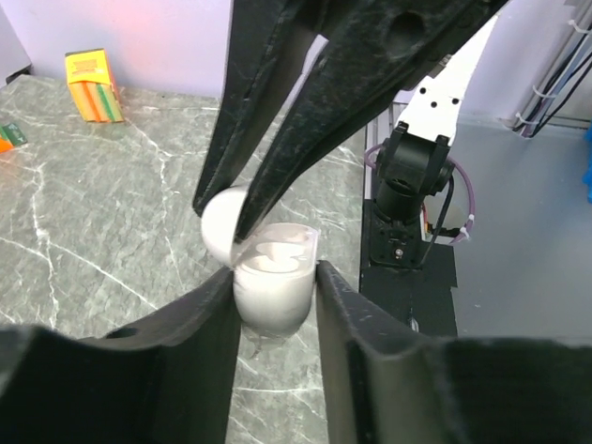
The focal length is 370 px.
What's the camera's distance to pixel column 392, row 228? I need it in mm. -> 508 millimetres
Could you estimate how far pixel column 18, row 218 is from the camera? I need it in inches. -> 20.0 inches
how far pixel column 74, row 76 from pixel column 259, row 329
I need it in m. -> 0.669 metres
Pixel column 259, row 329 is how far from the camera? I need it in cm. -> 10.8 centimetres
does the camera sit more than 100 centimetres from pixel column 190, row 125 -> nope
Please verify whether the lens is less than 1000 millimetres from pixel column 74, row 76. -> yep
